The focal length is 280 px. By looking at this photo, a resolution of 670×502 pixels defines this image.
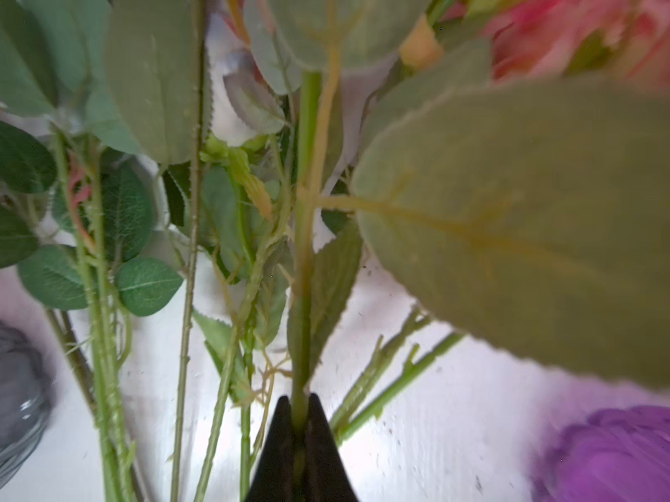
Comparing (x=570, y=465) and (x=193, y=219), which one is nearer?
(x=193, y=219)

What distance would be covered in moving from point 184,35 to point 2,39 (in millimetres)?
62

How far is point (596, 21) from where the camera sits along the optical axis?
0.112 meters

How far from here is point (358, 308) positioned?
16.6 cm

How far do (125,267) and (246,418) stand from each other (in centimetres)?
10.0

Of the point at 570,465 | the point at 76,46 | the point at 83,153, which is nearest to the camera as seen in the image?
the point at 76,46

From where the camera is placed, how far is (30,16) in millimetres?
85

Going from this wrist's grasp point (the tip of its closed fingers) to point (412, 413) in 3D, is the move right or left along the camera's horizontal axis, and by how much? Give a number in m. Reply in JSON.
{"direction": "right", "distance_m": 0.058}

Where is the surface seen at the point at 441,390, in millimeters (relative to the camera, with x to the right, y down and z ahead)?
(58, 73, 168)

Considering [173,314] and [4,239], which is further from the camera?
[173,314]

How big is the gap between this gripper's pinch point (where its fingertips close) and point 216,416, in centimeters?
6.3

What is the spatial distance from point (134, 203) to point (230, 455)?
0.151 m

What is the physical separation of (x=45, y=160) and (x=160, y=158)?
0.070 m

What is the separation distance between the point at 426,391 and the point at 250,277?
116 millimetres

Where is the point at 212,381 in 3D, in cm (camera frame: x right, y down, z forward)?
(-7.5, 7.4, 16.1)

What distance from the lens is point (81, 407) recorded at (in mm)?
157

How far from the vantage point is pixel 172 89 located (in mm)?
110

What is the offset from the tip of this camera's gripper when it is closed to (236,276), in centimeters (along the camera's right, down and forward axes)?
(-3.7, -3.8, 4.8)

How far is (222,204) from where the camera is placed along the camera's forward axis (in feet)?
0.451

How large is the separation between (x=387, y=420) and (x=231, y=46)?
193mm

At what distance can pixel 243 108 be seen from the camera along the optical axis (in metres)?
0.119

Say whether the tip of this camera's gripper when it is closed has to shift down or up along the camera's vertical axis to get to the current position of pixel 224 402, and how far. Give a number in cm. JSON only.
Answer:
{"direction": "down", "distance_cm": 2.0}

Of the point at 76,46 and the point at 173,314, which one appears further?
the point at 173,314

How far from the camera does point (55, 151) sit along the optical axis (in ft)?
0.392

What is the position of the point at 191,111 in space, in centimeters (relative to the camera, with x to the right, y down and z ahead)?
(-6.3, -5.8, 11.5)

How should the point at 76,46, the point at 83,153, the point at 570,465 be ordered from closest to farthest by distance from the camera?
the point at 76,46, the point at 83,153, the point at 570,465

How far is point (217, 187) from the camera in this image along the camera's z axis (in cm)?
13.6
